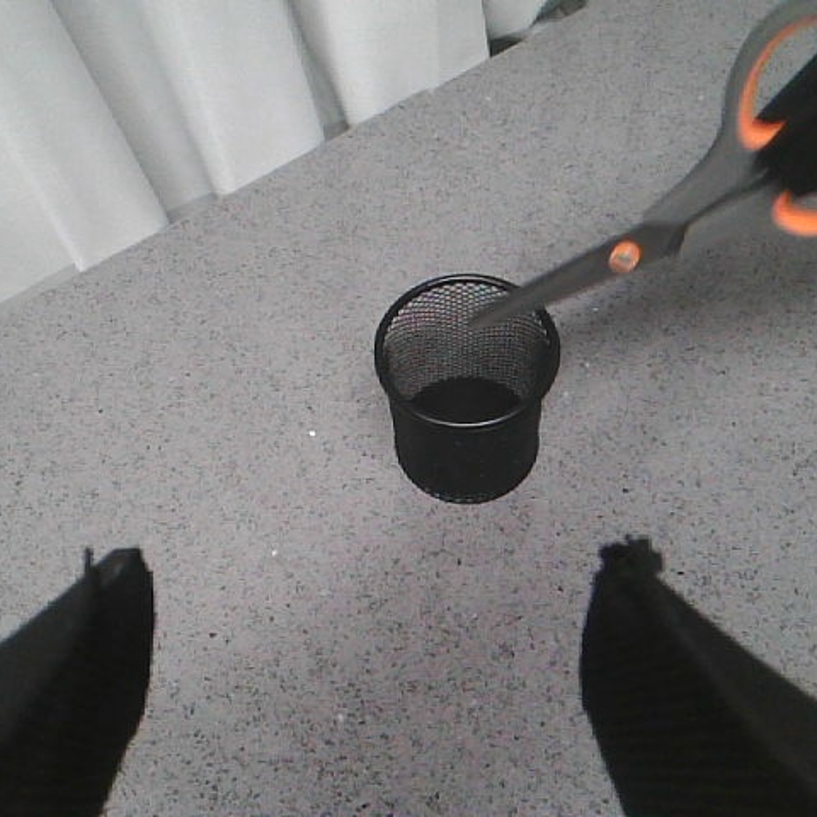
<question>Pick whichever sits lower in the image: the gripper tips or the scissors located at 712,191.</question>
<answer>The gripper tips are lower in the image.</answer>
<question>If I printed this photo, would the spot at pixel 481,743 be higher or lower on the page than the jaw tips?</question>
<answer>In the photo, the spot at pixel 481,743 appears lower than the jaw tips.</answer>
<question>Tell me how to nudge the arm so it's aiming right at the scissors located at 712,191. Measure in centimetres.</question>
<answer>12.4 cm right and 2.7 cm up should do it.</answer>
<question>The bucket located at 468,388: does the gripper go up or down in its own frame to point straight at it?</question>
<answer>For pointing at the bucket located at 468,388, the required vertical shift in the gripper's frame is down.</answer>
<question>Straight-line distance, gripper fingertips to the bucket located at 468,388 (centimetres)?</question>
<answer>Estimated at 38.0 cm.</answer>
